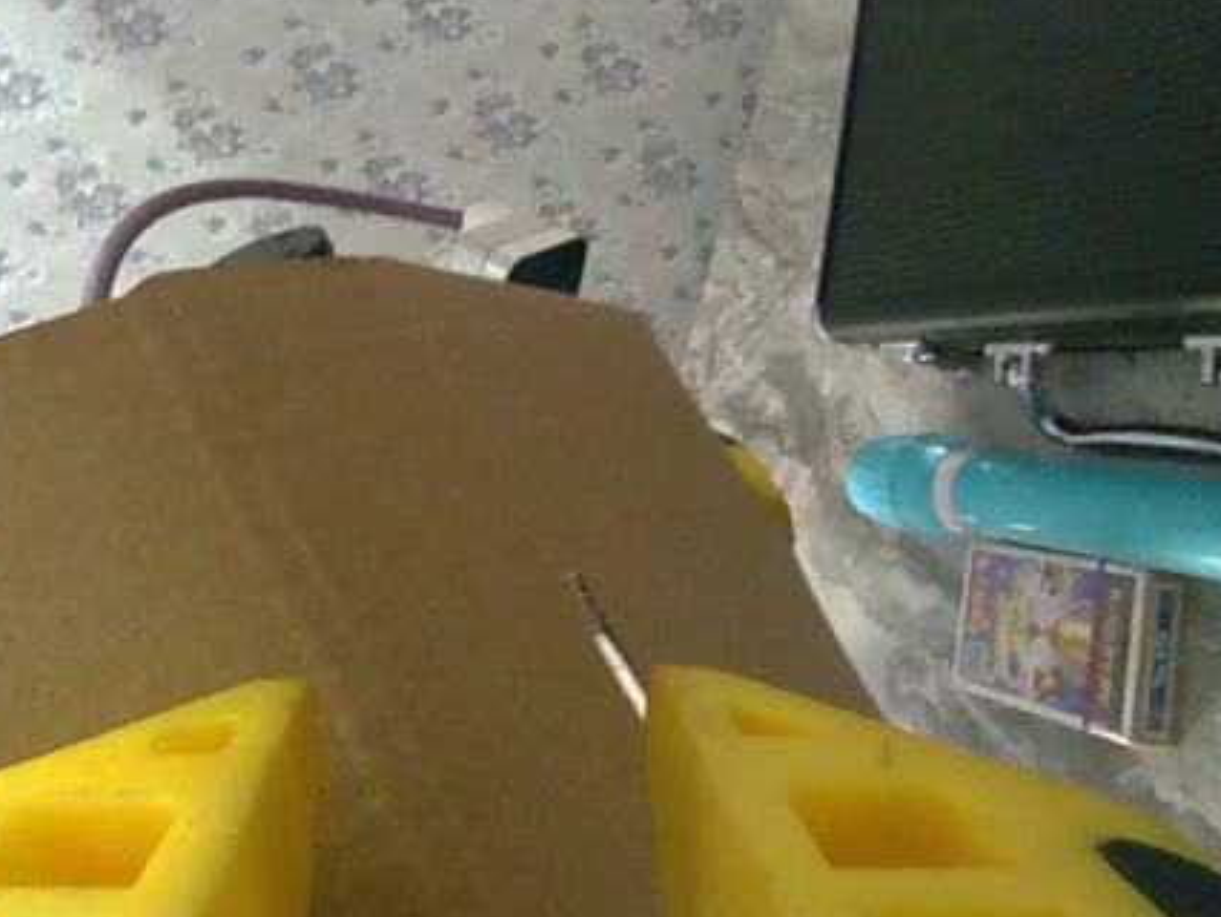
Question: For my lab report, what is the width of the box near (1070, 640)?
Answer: About 5.9 centimeters

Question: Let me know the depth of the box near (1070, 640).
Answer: About 40.6 centimeters

